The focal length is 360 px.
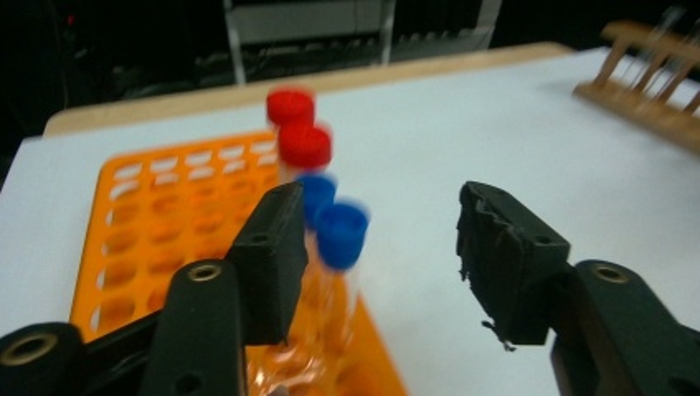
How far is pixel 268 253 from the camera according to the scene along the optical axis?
71mm

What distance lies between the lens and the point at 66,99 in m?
1.153

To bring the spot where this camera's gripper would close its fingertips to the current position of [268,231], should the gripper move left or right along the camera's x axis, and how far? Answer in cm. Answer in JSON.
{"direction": "left", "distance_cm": 2.8}

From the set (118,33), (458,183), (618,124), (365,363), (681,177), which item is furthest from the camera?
(118,33)

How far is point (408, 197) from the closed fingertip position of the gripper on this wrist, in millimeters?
188

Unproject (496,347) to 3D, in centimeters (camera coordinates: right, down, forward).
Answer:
(8.4, 8.5, 20.3)

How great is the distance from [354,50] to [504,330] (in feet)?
7.598

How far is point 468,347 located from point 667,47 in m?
0.381

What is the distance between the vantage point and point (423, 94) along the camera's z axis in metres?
0.439

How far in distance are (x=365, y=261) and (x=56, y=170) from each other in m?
0.274

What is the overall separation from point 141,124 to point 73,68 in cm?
111.6

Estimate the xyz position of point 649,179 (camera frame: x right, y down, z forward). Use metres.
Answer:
(0.281, -0.018, 0.331)

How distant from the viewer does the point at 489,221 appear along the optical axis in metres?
0.084

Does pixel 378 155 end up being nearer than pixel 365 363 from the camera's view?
No

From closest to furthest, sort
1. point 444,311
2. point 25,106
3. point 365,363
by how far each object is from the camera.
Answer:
point 365,363
point 444,311
point 25,106

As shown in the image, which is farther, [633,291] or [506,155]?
[506,155]

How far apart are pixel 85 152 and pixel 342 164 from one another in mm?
235

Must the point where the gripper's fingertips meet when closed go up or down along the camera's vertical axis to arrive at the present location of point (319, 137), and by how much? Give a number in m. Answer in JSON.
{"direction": "up", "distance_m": 0.029}

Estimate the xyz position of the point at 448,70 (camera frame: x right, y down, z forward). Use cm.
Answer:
(15.3, -19.8, 55.0)

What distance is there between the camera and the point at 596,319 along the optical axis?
2.30 inches

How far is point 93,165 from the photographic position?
12.16 inches

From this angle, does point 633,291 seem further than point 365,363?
No

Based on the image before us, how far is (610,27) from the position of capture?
1.312 ft

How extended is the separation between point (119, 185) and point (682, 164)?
49.3 centimetres

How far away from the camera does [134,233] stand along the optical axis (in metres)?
0.192

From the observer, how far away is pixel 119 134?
34.6 cm

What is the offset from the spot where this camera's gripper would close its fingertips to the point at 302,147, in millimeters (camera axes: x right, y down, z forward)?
(-27, -25, 17)
